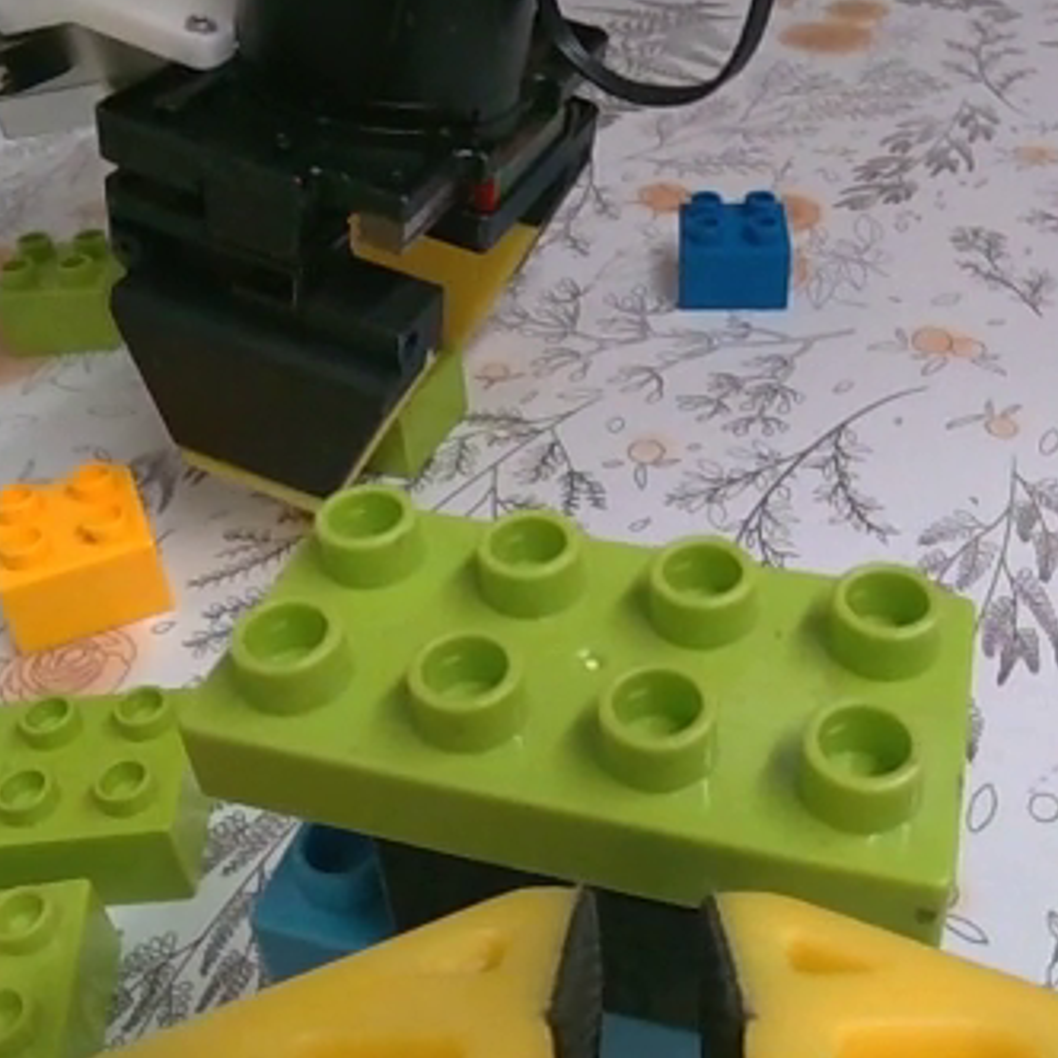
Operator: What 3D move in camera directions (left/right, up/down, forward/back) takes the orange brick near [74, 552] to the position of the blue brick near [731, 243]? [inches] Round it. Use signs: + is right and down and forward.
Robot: [+6, -3, +4]
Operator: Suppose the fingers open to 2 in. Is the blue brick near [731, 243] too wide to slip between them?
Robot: No.
